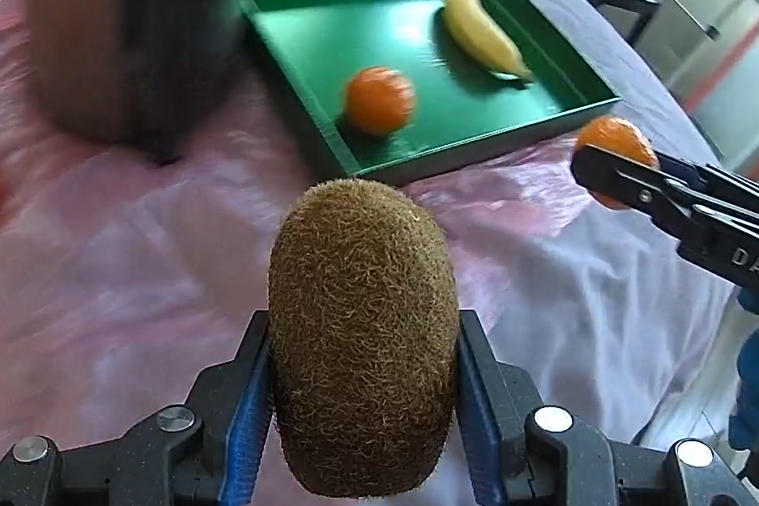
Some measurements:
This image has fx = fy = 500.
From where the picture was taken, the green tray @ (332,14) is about 38.6cm away.
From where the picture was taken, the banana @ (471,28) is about 39.6cm away.
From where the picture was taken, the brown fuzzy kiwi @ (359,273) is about 9.3cm away.
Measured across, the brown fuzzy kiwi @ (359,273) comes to 3.7cm.
